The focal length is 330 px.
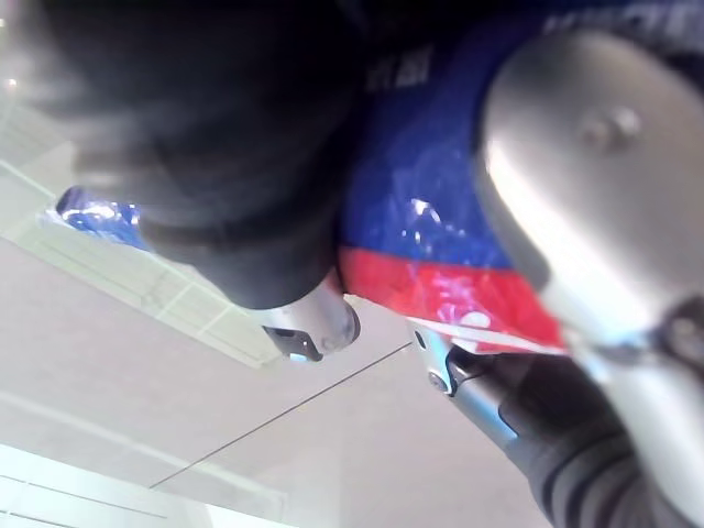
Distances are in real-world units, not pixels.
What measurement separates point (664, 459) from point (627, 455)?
4.92 inches

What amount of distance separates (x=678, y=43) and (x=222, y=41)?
0.290ft

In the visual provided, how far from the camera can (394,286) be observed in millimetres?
75

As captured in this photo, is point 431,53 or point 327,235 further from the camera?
point 327,235

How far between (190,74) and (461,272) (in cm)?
5.4

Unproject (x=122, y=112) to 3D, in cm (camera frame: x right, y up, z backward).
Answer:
(-3.2, 2.4, -4.9)

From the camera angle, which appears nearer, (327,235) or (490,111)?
(490,111)

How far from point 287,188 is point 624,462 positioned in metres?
0.21

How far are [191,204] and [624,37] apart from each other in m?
0.10

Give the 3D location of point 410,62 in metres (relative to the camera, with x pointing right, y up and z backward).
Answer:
(0.015, 0.046, -0.073)

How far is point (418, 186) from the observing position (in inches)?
2.46

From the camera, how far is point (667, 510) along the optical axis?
0.279ft

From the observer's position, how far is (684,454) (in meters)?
0.07

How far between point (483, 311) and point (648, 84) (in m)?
0.06

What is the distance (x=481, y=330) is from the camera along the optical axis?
2.61 inches

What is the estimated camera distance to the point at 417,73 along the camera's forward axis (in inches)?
2.72

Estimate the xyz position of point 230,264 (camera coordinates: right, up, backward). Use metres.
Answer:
(-0.025, 0.002, -0.074)

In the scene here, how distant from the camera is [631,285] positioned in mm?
63

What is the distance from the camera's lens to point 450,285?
2.58 inches

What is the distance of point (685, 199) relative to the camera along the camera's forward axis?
0.06m
